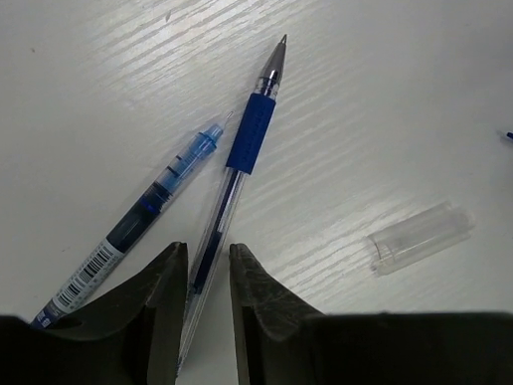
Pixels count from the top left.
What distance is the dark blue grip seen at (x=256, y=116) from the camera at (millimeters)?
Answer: 144 mm.
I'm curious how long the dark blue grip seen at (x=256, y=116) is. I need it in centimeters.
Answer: 2.9 cm.
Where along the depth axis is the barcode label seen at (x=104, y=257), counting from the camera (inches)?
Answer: 5.6 in.
